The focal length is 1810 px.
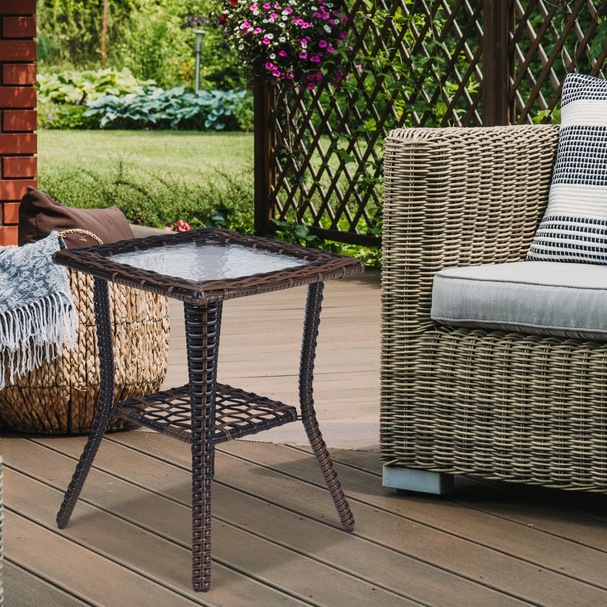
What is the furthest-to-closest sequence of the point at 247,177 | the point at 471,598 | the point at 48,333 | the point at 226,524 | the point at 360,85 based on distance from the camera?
the point at 247,177 → the point at 360,85 → the point at 48,333 → the point at 226,524 → the point at 471,598

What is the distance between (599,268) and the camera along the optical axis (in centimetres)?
333

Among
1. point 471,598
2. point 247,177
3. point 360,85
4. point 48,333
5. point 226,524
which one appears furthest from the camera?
point 247,177

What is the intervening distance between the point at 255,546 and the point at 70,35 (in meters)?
25.1

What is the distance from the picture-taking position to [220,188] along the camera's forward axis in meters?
15.2

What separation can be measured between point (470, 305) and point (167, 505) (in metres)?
0.68

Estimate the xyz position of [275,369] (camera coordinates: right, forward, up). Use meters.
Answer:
(-0.08, 5.06, -0.18)

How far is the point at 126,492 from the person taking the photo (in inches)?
135

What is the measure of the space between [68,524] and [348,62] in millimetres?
5266

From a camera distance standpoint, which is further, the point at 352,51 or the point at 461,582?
the point at 352,51

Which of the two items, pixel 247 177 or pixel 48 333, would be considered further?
pixel 247 177

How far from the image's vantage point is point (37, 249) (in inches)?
151

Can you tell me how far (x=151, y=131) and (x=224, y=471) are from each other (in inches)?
644

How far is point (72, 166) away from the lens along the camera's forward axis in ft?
52.4

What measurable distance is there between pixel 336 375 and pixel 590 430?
6.47ft

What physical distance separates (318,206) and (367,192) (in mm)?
3540

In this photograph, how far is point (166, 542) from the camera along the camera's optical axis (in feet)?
9.90

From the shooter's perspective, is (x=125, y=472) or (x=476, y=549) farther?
(x=125, y=472)

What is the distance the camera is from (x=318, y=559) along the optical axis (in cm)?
289

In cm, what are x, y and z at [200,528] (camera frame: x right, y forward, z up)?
(-15, 268, -33)

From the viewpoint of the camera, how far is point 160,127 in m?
20.3

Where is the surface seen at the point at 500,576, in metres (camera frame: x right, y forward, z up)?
(0.30, 2.77, -0.42)

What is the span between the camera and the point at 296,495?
342 centimetres
